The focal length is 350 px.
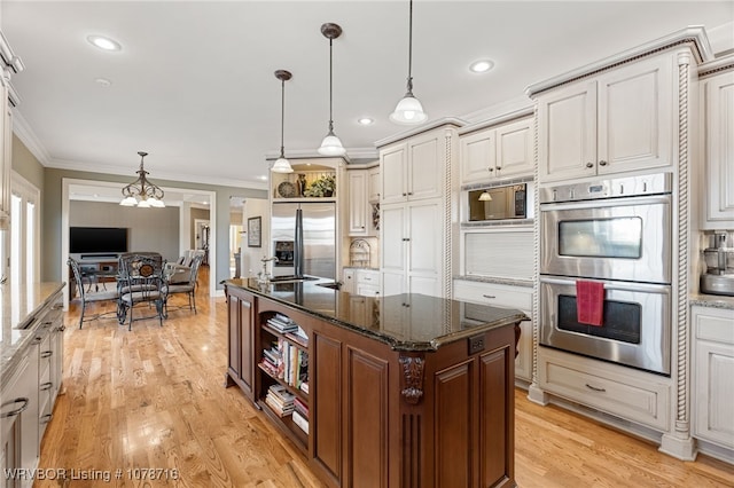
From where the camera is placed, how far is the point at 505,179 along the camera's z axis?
3238 mm

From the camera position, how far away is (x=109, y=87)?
3.20m

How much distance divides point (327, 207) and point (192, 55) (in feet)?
8.58

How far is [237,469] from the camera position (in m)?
1.96

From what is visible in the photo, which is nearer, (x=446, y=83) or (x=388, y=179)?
(x=446, y=83)

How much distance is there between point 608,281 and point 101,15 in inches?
146

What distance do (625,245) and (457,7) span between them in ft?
6.04

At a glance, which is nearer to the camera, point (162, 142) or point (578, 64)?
point (578, 64)

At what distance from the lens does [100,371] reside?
11.1ft

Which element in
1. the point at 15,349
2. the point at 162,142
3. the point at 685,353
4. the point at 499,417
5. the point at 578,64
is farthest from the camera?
the point at 162,142

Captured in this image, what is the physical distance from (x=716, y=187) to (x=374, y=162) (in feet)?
11.7

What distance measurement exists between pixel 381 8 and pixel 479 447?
2.45 meters

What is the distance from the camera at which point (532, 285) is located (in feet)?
9.32

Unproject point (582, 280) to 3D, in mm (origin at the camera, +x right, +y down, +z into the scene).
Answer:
(1489, 250, 2412)

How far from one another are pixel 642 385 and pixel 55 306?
410 cm

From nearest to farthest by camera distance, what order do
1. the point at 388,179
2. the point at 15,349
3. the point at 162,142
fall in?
the point at 15,349, the point at 388,179, the point at 162,142

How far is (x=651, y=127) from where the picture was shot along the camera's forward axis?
6.99ft

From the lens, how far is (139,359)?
12.3ft

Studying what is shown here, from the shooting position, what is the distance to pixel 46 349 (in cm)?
218

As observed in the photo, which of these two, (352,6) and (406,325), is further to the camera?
(352,6)

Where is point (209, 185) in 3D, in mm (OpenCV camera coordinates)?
(-3433, -1286, 7586)

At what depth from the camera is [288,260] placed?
16.8 feet

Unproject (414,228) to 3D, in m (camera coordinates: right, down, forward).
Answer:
(0.51, -0.17, 3.76)
